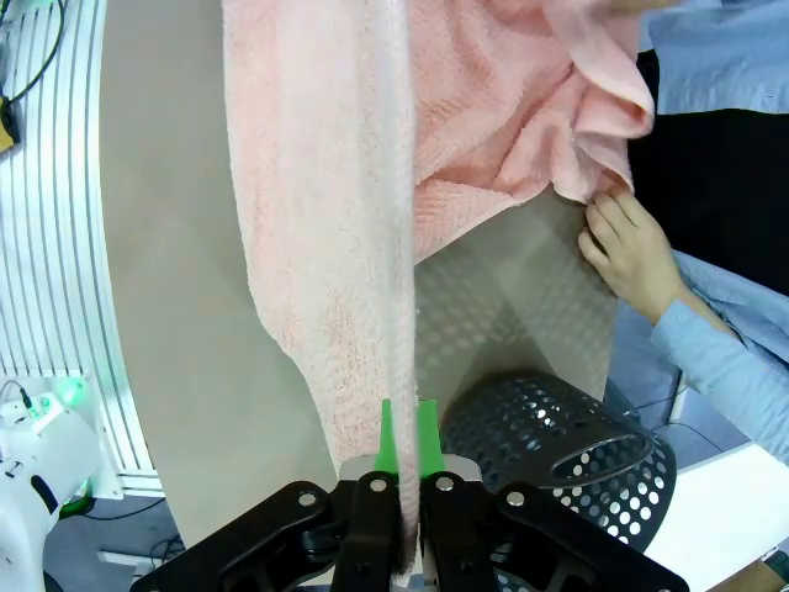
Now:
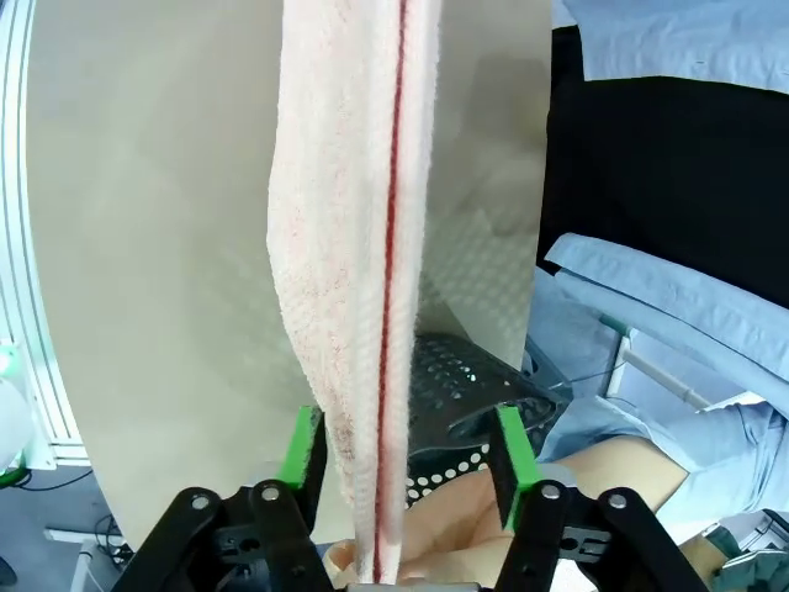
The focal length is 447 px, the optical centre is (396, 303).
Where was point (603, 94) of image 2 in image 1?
[682, 125]
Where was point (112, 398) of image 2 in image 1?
[194, 435]
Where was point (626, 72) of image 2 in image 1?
[700, 106]
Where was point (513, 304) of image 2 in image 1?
[597, 336]
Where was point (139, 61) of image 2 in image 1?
[222, 96]
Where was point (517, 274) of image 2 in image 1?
[600, 307]
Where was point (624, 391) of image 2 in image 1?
[685, 416]
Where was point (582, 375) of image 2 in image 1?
[647, 402]
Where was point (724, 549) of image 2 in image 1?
[782, 573]
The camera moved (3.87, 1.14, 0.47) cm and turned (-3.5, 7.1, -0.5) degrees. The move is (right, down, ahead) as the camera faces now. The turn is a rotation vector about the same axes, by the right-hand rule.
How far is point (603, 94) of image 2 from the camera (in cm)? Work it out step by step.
In image 1: (682, 125)
Lens distortion: too large to triangulate
Estimated depth ≈ 41.3 cm
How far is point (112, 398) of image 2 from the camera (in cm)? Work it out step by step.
In image 1: (194, 435)
Lens distortion: too large to triangulate
Estimated depth ≈ 44.9 cm
